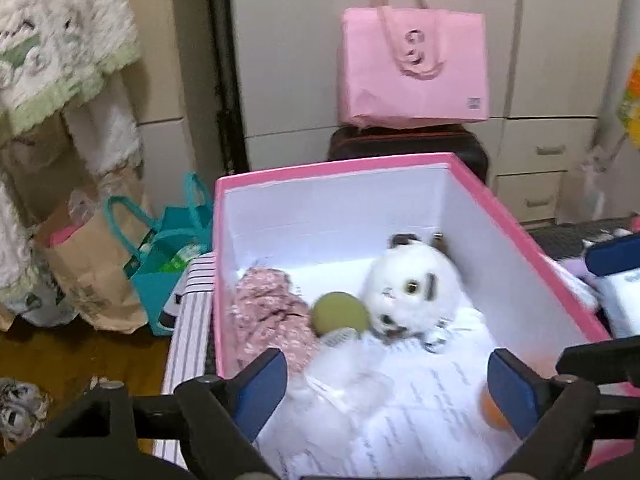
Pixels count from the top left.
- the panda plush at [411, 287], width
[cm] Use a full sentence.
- The true width of the panda plush at [411, 287] is 7.6 cm.
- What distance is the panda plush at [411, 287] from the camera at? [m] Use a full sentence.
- The distance from the camera to the panda plush at [411, 287] is 0.324 m.
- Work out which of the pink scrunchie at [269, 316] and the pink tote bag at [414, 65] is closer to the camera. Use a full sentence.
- Between the pink scrunchie at [269, 316] and the pink tote bag at [414, 65], the lens is nearest to the pink scrunchie.
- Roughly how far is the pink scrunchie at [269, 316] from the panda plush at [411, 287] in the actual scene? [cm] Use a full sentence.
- The Euclidean distance from the pink scrunchie at [269, 316] to the panda plush at [411, 287] measures 10.5 cm.
